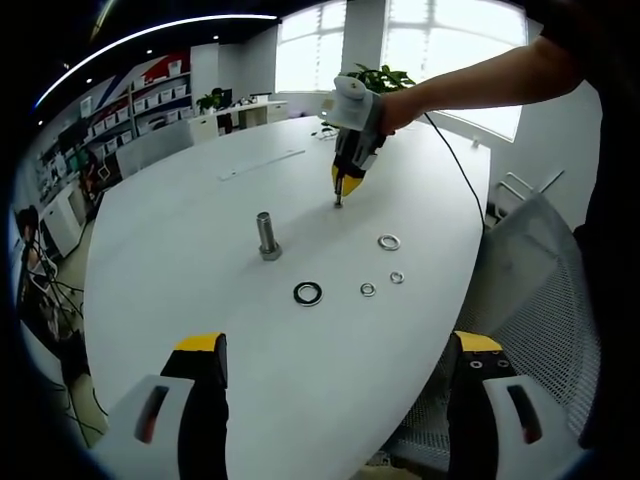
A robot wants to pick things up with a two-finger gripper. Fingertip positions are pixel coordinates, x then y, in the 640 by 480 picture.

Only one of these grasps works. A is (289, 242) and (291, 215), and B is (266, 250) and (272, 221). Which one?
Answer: B

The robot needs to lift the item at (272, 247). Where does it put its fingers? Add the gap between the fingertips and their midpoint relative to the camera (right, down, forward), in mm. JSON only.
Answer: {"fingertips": [[252, 236], [281, 235]], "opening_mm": 39, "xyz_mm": [-86, -12, 270]}

